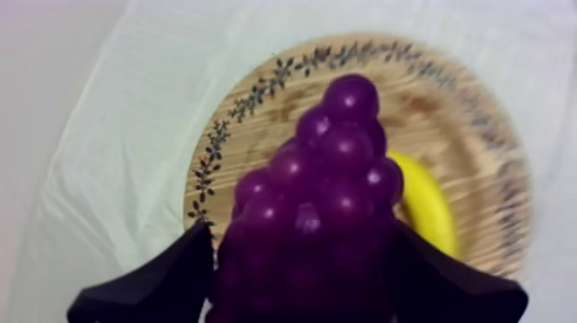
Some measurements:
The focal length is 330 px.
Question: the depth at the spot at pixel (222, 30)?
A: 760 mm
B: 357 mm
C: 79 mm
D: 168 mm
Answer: B: 357 mm

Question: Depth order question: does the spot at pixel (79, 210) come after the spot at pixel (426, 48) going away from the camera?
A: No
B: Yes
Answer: B: Yes

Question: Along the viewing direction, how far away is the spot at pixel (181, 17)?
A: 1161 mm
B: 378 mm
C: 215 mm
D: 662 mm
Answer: B: 378 mm

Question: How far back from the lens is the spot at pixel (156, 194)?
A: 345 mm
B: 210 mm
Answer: A: 345 mm

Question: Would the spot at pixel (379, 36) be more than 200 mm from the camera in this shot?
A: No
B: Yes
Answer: B: Yes

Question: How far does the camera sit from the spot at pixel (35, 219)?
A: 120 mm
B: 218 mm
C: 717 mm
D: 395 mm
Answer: D: 395 mm

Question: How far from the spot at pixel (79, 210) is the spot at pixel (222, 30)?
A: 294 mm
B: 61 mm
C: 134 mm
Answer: A: 294 mm

